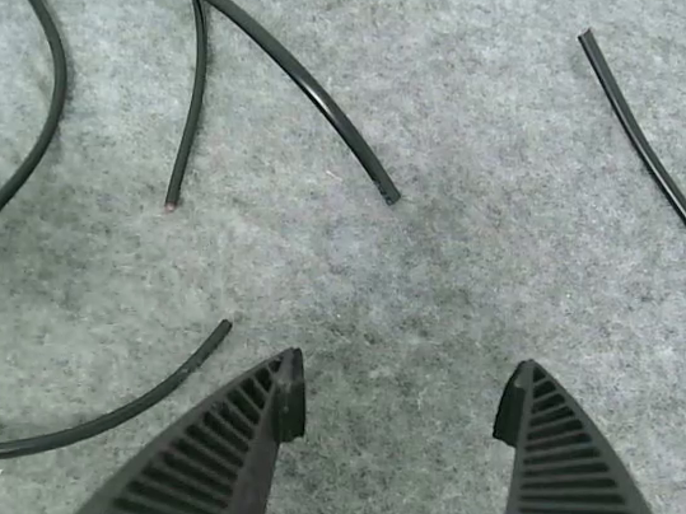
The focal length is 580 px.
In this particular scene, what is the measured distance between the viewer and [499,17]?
0.223 metres

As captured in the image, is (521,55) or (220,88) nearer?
(220,88)

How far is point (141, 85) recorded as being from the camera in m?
0.182

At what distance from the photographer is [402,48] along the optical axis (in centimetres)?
20.9

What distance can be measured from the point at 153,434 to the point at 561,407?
3.94 inches

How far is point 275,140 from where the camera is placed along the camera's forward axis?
0.185 m

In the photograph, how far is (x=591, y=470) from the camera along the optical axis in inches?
3.66

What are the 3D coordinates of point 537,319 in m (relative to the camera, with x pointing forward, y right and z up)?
(0.183, 0.061, -0.020)

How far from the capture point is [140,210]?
16.8cm

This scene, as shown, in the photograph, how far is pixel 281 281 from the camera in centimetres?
16.9

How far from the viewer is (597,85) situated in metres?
0.222

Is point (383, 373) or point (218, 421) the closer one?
point (218, 421)

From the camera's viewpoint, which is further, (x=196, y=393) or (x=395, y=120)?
(x=395, y=120)

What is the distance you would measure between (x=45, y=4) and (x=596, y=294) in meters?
0.200

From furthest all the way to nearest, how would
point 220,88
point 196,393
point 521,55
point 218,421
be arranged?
point 521,55 → point 220,88 → point 196,393 → point 218,421

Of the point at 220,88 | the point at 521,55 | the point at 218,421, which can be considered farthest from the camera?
the point at 521,55

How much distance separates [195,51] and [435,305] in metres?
0.113

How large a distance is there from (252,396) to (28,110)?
0.118 metres

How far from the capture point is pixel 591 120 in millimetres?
215

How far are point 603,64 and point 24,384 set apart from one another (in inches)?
8.54

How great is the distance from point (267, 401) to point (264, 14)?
14.4cm

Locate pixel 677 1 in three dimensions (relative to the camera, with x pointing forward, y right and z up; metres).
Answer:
(0.247, 0.140, 0.107)

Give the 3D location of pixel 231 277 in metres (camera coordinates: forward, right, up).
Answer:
(0.167, -0.032, -0.006)
